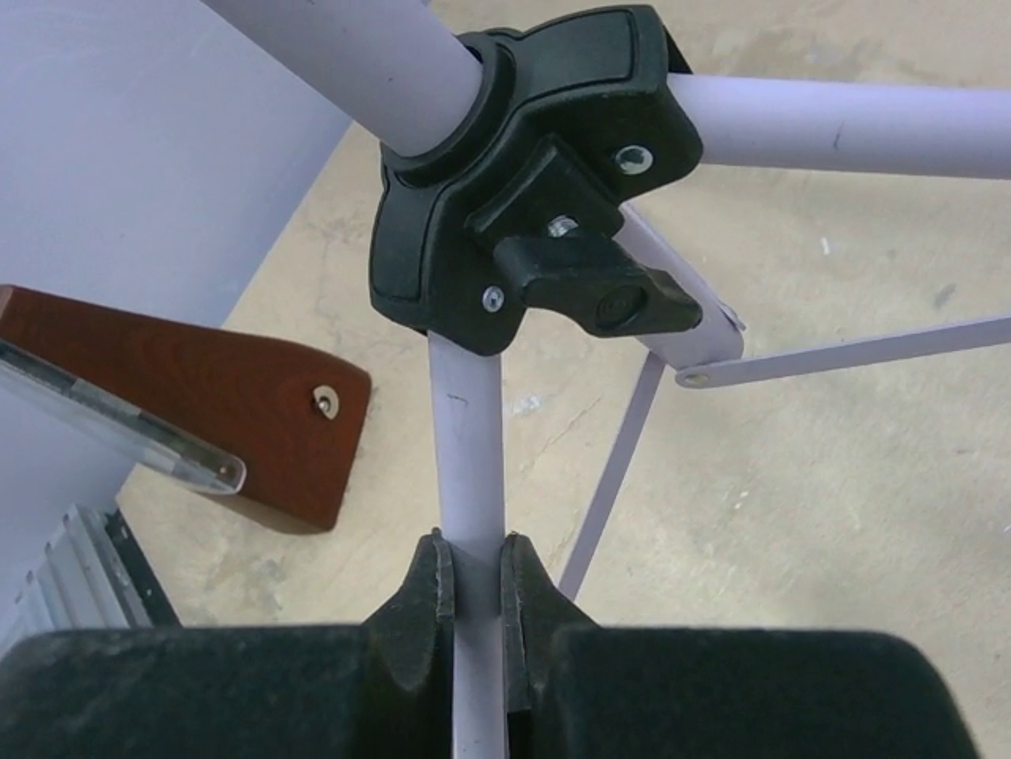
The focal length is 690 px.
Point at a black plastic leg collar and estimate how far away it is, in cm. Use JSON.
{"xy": [575, 138], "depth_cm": 11.1}
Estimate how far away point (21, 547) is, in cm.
57.7
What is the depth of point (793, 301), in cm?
30.1
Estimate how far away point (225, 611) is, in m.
0.443
